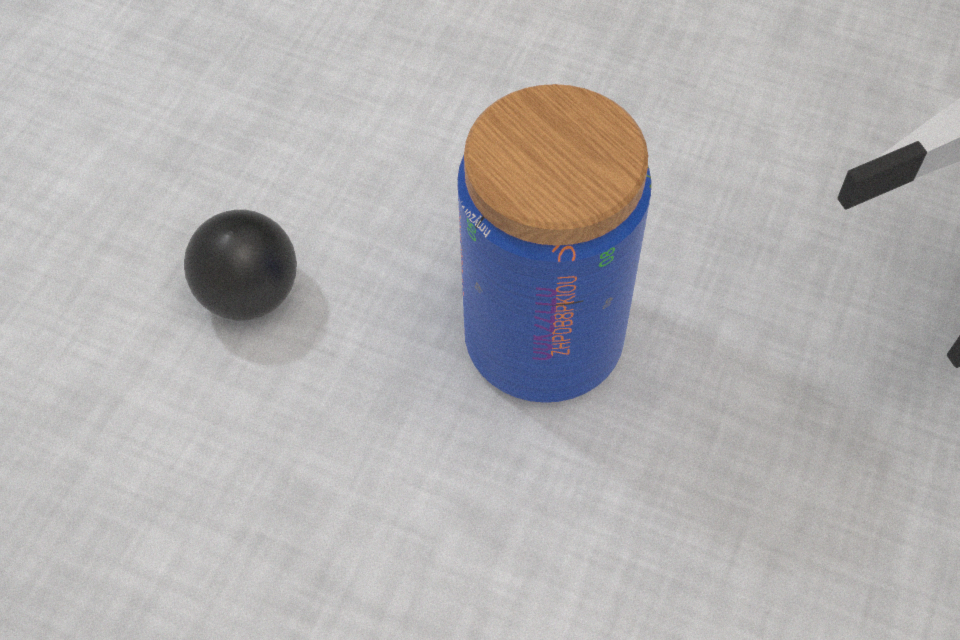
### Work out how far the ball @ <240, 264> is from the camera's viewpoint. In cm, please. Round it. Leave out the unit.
59

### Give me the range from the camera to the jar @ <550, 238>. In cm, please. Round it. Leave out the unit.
48

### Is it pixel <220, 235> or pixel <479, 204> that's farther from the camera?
pixel <220, 235>

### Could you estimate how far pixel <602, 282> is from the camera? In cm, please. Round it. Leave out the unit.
52

